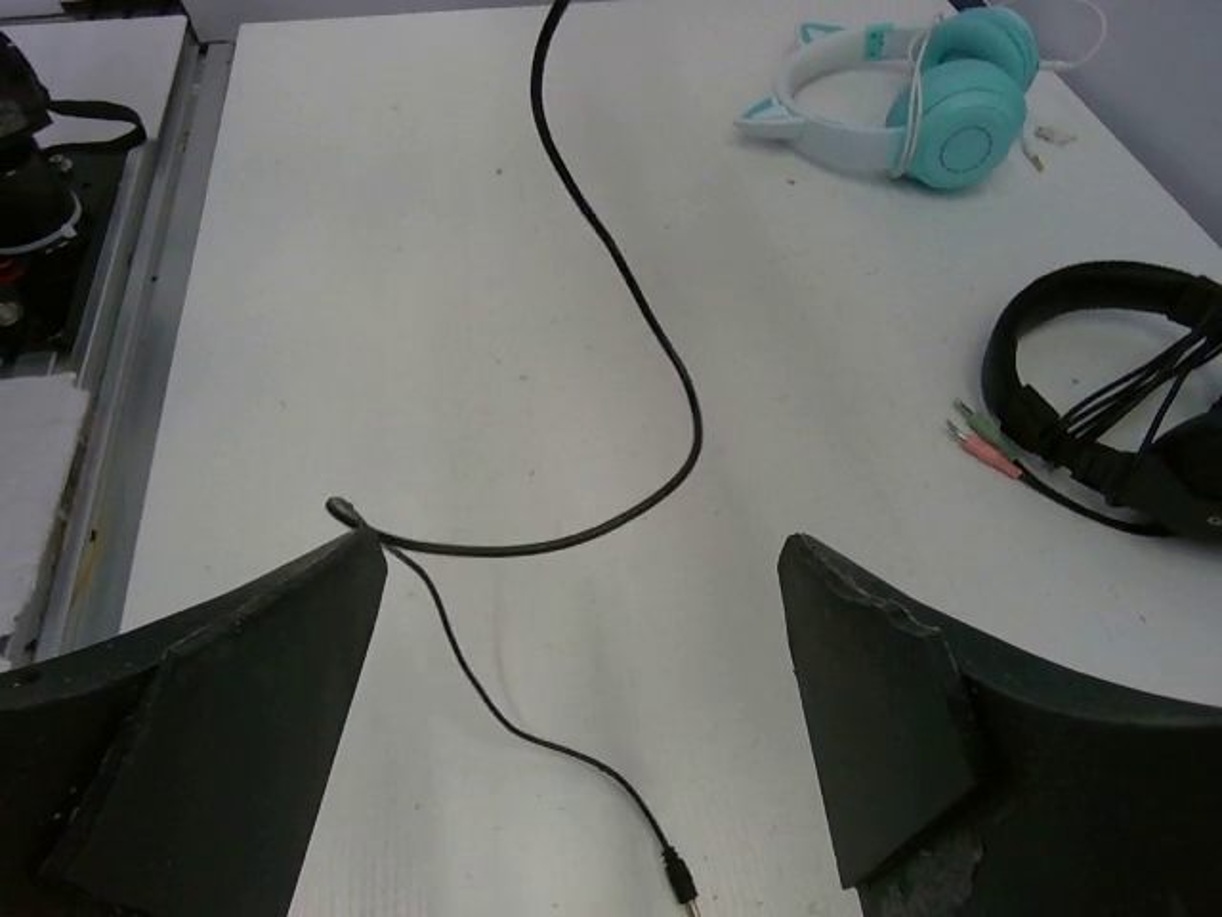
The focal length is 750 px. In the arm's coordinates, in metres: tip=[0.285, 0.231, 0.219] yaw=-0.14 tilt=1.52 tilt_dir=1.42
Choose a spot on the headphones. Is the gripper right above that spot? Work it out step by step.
Headphones: pixel (1169, 478)
Spot straight below the gripper: (568, 794)
Gap right in the image ≈ 0.280 m
Gap up in the image ≈ 0.131 m
Image right, in the arm's axes = (cos(yaw), sin(yaw)) = (cos(-0.14), sin(-0.14)) = (0.990, -0.140)
Image up, in the arm's axes = (-sin(yaw), cos(yaw)) = (0.140, 0.990)
Move = gap right × image right + gap up × image up = 0.280 × (0.990, -0.140) + 0.131 × (0.140, 0.990) = (0.296, 0.090) m
Target = tip + move = (0.285, 0.231) + (0.296, 0.090) = (0.581, 0.321) m
Distance to move = √(0.296² + 0.090²) = 0.309 m
Lined up (within 0.02 m)? 0.309 ≥ 0.02, so no
